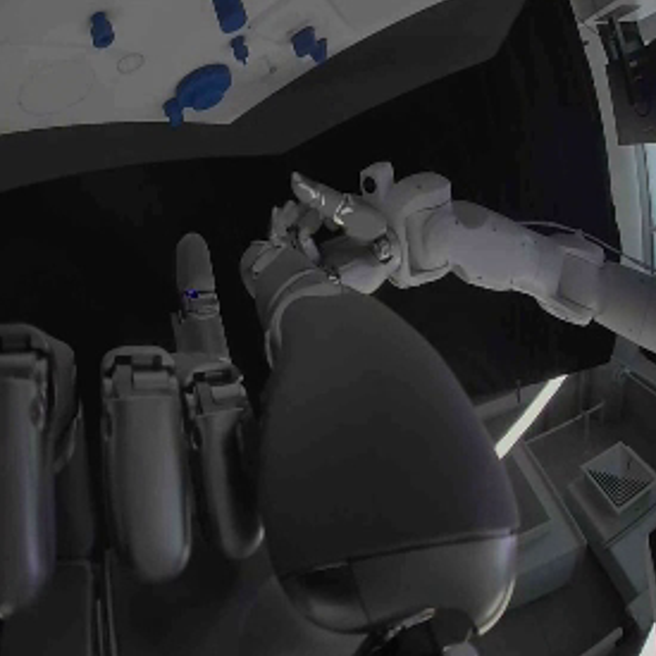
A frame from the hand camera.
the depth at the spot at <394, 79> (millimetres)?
556 millimetres or so.
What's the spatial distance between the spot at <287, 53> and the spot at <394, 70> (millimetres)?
Approximately 285 millimetres.
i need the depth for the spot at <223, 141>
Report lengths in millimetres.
Estimated at 511 millimetres.
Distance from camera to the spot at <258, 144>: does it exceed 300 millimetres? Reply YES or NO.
YES
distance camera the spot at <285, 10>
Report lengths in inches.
Approximately 8.8 inches.
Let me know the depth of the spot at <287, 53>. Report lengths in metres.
Looks like 0.306 metres.
